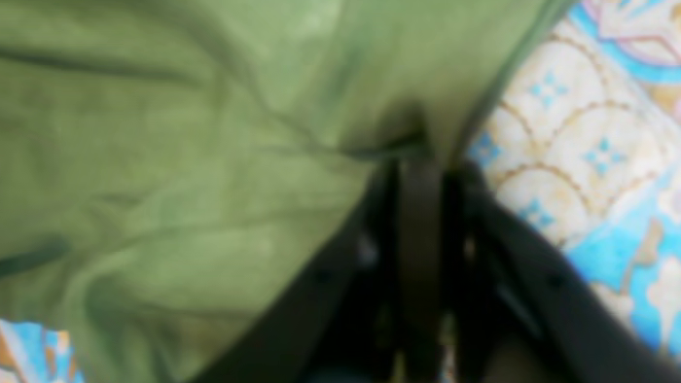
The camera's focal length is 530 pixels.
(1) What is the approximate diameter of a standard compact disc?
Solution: A standard compact disc is approximately 12 centimetres in diameter.
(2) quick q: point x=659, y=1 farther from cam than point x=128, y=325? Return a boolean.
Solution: false
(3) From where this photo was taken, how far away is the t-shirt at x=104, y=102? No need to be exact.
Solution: 21cm
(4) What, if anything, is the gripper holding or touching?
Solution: The gripper appears to be touching the crumpled fabric.
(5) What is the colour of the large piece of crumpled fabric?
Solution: Olive green.
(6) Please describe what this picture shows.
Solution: The picture shows a blurry close-up of crumpled green fabric lying on a surface with a colourful decorative pattern, with a dark gripper at the bottom.
